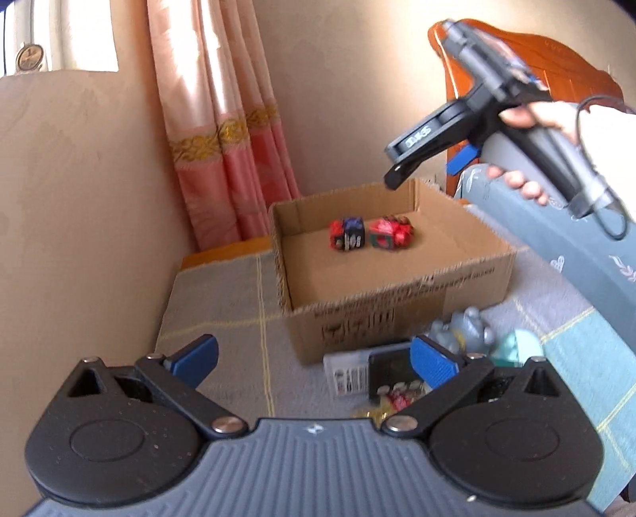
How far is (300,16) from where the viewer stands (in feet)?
2.550

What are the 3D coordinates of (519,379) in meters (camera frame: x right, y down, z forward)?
(0.062, 0.034, 0.069)

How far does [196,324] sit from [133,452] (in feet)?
1.066

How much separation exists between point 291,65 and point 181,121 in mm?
655

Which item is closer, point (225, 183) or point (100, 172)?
point (100, 172)

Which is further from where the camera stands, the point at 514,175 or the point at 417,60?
the point at 417,60

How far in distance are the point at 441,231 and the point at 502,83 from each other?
11.21 inches

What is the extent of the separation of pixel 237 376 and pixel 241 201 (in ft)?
1.247

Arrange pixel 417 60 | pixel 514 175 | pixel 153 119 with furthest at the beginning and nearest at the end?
pixel 417 60
pixel 153 119
pixel 514 175

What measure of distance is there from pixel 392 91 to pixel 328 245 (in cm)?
90.8

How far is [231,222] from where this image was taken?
1.899 ft

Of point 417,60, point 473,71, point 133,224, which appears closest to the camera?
point 473,71

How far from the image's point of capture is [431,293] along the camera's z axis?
261mm

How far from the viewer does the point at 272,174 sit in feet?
2.406

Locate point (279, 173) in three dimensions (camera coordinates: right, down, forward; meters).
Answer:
(-0.092, -0.245, 0.742)

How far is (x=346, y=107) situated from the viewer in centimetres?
100.6

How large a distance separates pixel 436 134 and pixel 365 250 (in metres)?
0.227

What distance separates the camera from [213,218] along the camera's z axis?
22.25 inches

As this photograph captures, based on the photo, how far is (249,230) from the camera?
600mm

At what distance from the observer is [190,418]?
0.062 metres

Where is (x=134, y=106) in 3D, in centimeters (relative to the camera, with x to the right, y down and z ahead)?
(-29.4, -26.4, 36.5)

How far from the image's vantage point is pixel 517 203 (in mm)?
738

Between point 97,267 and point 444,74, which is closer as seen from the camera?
point 97,267
